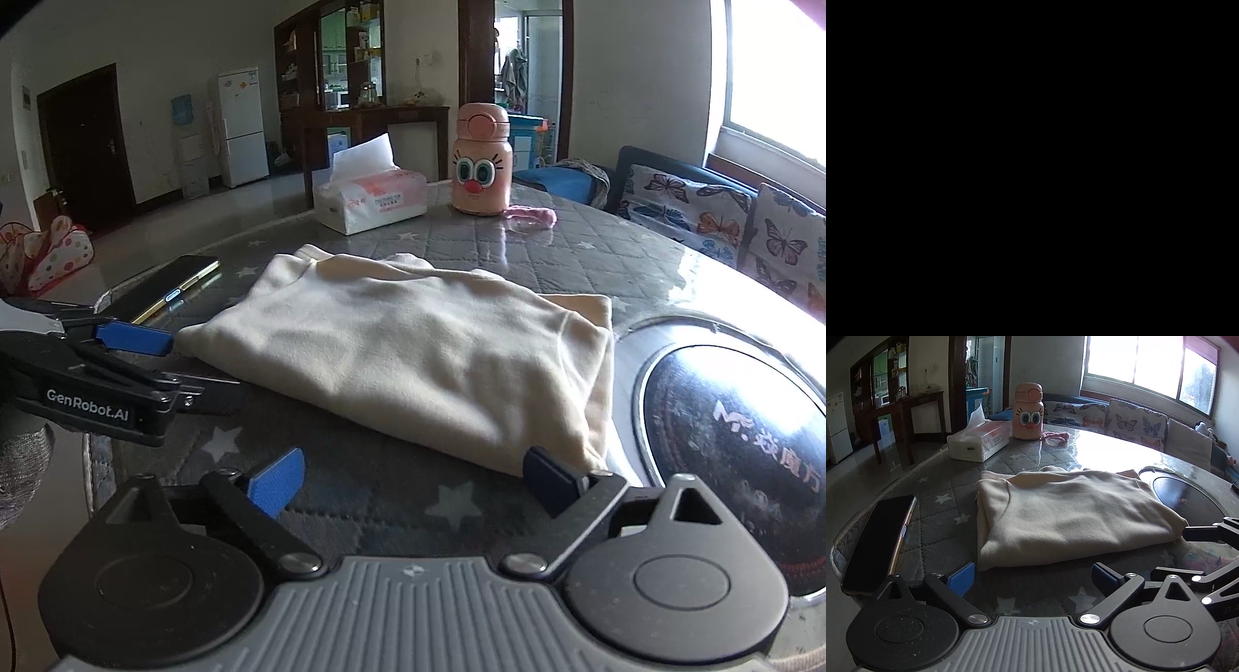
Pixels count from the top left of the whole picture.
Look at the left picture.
- sensor-to-black induction plate at 733,429 distance: 19cm.
- which farther the surface at 191,258 vs the surface at 587,78: The surface at 587,78.
- deeper of the surface at 364,370 and the surface at 285,77: The surface at 285,77.
- the surface at 249,65 distance from viewpoint: 338cm.
- farther one between the surface at 641,333 and the surface at 177,113: The surface at 177,113.
- measured distance the surface at 364,370 to the black induction plate at 733,429: 25cm.
